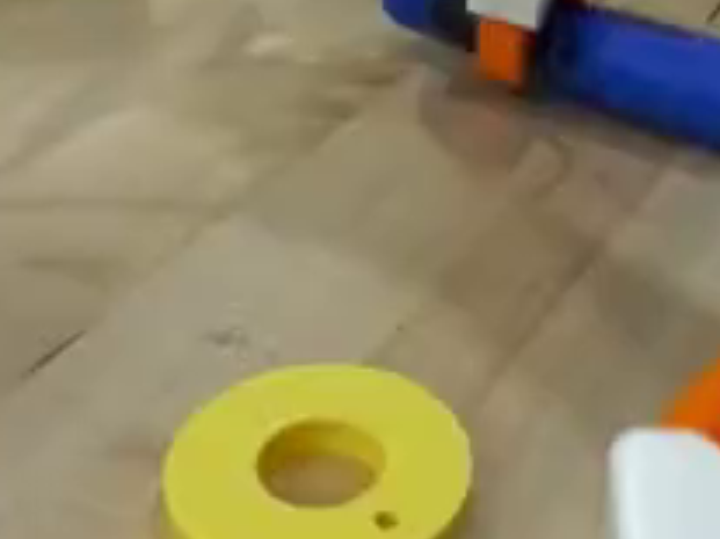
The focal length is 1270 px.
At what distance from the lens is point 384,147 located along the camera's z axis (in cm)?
55.2

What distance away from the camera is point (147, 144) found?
55.6 cm

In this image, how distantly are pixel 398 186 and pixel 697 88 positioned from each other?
13.5 cm

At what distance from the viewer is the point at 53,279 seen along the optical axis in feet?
1.569

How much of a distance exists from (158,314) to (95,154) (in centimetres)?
11.5

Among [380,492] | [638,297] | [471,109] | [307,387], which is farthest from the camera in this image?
[471,109]

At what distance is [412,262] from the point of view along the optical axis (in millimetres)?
483

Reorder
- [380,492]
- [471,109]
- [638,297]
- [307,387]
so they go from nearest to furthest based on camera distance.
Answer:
1. [380,492]
2. [307,387]
3. [638,297]
4. [471,109]

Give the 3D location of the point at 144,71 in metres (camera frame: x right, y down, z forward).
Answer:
(-0.097, -0.092, 0.608)

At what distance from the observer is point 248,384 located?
0.405 meters

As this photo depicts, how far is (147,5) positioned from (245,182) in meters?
0.180

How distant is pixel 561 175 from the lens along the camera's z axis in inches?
20.99

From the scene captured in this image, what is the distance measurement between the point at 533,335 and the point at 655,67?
0.519 ft

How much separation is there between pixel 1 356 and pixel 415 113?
0.220 meters

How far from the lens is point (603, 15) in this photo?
0.559m

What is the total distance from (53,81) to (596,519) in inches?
13.55

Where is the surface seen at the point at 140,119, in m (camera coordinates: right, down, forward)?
(-0.093, -0.065, 0.573)

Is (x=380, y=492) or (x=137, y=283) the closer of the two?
(x=380, y=492)

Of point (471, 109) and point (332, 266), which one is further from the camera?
point (471, 109)

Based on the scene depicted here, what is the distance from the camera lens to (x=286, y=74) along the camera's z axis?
0.606 m

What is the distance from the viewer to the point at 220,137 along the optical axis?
0.561 m

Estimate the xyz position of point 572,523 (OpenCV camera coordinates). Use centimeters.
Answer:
(6.4, 7.6, 37.4)
